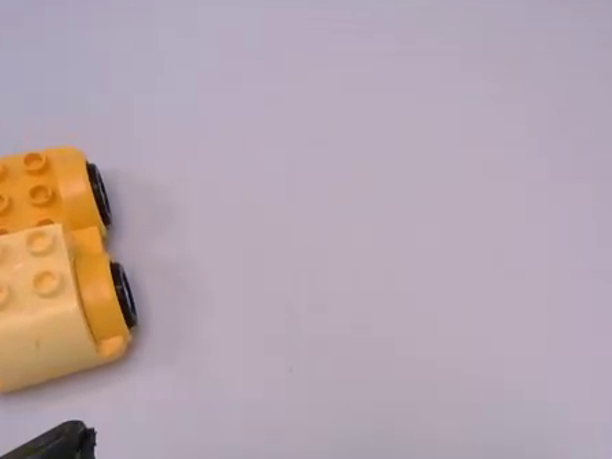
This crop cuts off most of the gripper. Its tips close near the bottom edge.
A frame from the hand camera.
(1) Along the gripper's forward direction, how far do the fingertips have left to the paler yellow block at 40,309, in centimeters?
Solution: Projected onto the approach axis, the distance from the fingertips to the paler yellow block at 40,309 comes to 8.1 cm.
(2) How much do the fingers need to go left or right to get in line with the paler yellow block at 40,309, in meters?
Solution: Lining my fingers up with the paler yellow block at 40,309 takes a sideways move of 0.105 m to the left.
